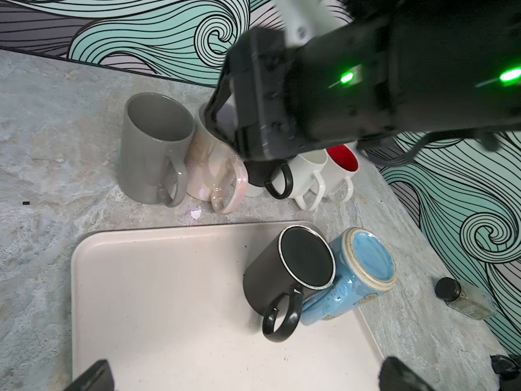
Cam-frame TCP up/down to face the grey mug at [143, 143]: up
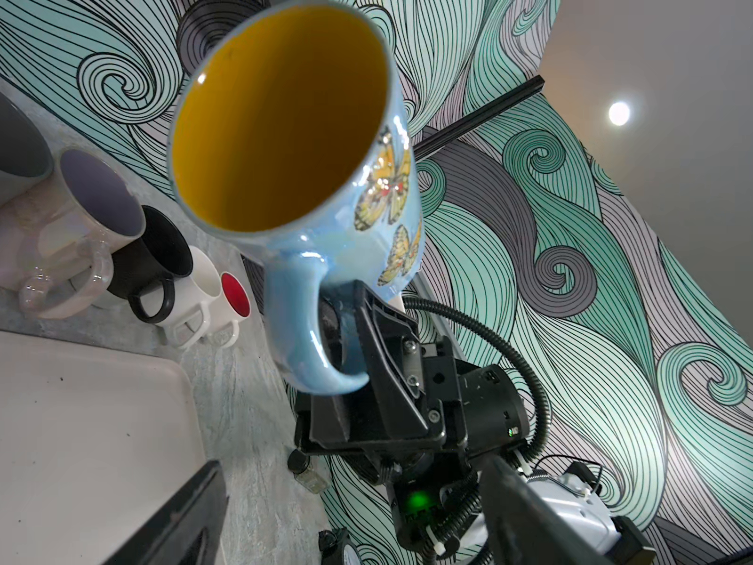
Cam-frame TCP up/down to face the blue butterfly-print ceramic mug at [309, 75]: up
